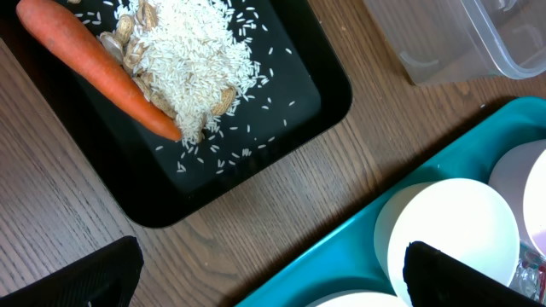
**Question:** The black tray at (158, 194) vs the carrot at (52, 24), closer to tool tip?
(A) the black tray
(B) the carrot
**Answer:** A

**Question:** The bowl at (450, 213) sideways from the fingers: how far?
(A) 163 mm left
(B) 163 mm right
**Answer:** B

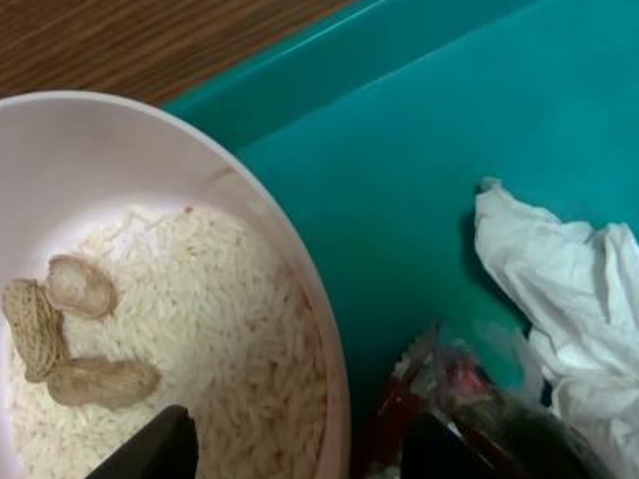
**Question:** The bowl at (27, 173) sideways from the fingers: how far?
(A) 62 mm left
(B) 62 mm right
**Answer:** A

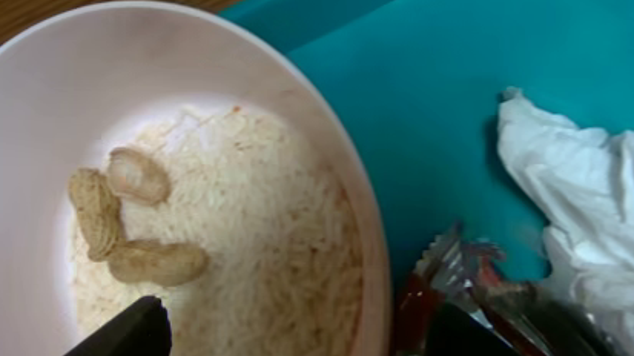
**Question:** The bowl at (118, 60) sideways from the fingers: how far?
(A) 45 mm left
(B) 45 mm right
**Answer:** A

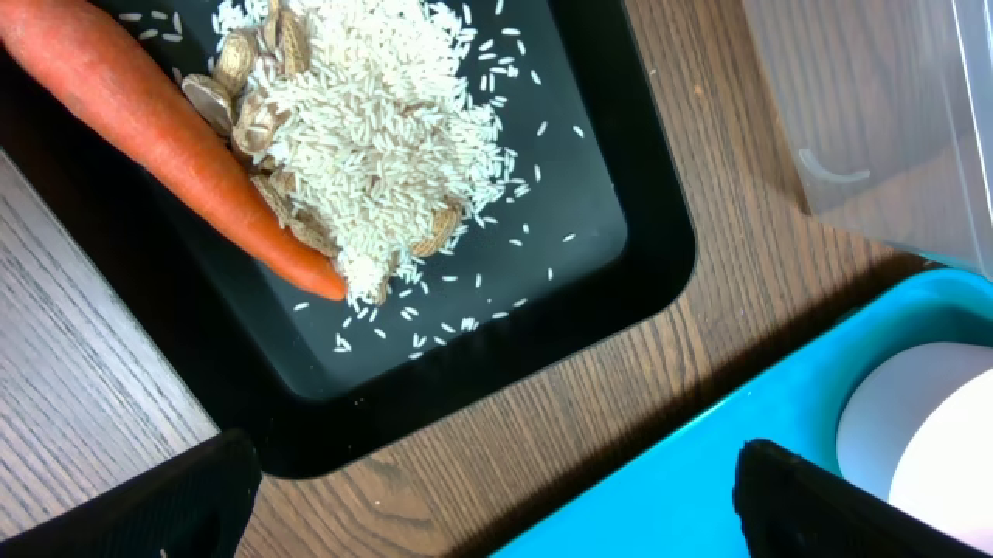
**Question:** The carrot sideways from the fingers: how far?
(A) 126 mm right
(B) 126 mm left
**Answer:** B

